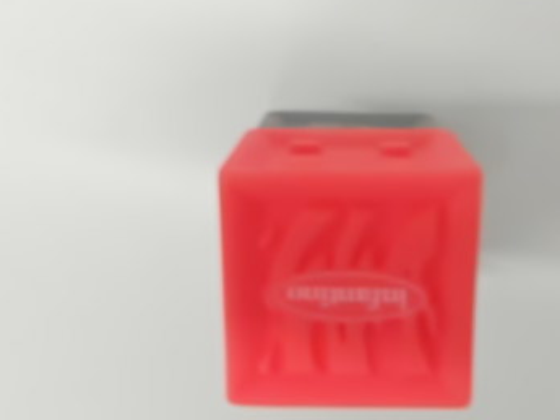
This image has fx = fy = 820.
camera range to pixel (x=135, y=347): 11.6 inches
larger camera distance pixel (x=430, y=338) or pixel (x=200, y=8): pixel (x=200, y=8)
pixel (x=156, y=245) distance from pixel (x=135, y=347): 1.5 inches
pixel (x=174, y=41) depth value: 10.6 inches
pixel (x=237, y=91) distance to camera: 10.7 inches
